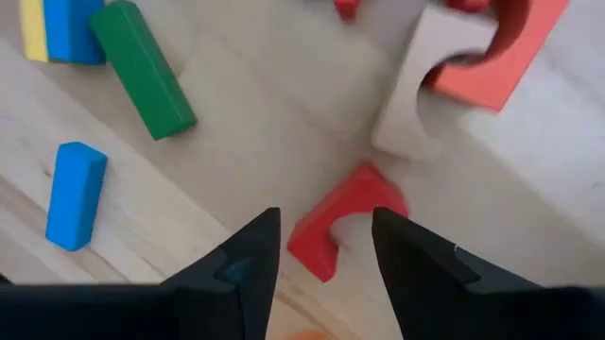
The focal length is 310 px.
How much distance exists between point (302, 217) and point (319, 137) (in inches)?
1.98

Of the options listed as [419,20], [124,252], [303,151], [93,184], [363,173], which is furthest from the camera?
[124,252]

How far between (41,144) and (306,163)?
0.19 metres

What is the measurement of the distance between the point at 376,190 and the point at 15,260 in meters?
0.30

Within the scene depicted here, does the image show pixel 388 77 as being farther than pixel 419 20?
Yes

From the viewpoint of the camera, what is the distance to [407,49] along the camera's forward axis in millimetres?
128

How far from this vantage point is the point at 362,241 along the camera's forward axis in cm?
18.5

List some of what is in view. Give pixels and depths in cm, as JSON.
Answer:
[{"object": "red arch", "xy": [342, 196], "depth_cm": 14.9}]

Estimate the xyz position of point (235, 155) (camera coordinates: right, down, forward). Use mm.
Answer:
(-40, -8, 186)

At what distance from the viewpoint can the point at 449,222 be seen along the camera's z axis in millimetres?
171

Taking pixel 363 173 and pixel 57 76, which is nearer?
pixel 363 173

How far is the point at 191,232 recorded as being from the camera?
208 millimetres

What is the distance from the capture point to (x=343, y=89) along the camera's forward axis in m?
0.16

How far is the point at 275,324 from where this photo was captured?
21.5 centimetres

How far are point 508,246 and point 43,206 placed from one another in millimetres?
316

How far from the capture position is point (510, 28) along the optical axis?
0.399ft

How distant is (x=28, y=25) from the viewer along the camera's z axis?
0.16 m

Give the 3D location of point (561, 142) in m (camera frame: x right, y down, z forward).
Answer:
(0.128, -0.013, 0.149)
